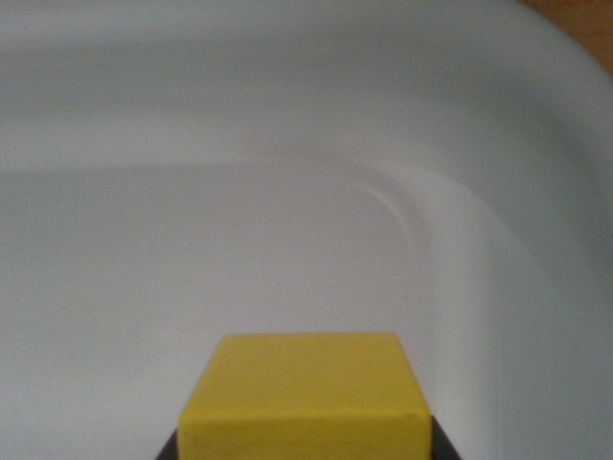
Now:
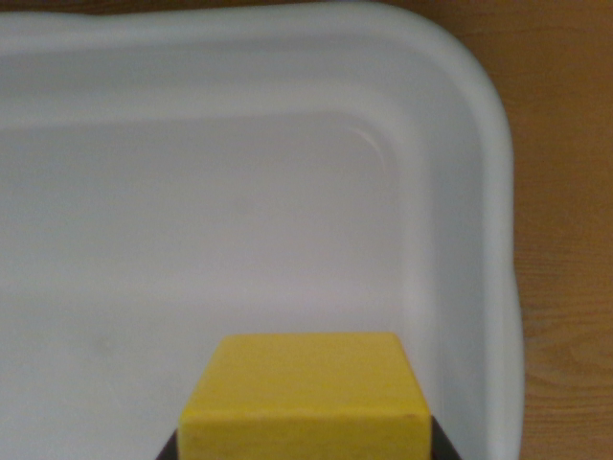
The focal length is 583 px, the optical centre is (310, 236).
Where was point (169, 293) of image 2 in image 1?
[69, 435]
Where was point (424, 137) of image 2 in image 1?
[477, 200]
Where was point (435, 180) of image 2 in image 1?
[494, 270]
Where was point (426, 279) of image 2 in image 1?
[476, 422]
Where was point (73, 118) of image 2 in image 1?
out of view
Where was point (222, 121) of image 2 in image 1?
[150, 170]
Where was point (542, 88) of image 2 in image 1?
out of view
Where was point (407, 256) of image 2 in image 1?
[446, 384]
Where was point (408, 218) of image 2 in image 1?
[448, 326]
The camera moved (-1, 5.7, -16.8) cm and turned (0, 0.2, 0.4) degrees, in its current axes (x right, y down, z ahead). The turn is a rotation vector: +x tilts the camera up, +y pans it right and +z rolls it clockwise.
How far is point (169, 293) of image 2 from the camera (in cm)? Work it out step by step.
Match in image 1: (69, 435)
Lens distortion: small
Corrected for the turn = (69, 435) rotated by (0, -0.2, -0.4) degrees = (68, 437)
Shift in y = 437 − 293 = 144 px
Pixels from centre = 437 − 236 = 201 px
Depth = (focal length × move down − pixels from centre × move ahead) ÷ shift = (583 × 5.7 − 201 × (-16.8)) ÷ 144 = (3323.1 − (-3376.8)) ÷ 144 = 6699.9 ÷ 144 = 46.5 cm
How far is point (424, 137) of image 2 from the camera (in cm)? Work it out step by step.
Match in image 1: (477, 200)
Lens distortion: small
Corrected for the turn = (477, 200) rotated by (0, -0.2, -0.4) degrees = (475, 199)
Shift in y = 199 − 137 = 62 px
Pixels from centre = 199 − 236 = -37 px
Depth = (focal length × move down − pixels from centre × move ahead) ÷ shift = (583 × 5.7 − (-37) × (-16.8)) ÷ 62 = (3323.1 − 621.6) ÷ 62 = 2701.5 ÷ 62 = 43.6 cm
